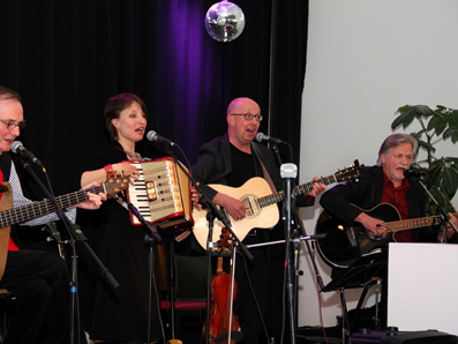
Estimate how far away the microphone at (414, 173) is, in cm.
475.0
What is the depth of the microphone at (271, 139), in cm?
407.8
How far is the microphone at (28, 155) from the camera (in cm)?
313.6
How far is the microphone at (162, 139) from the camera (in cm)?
340.3
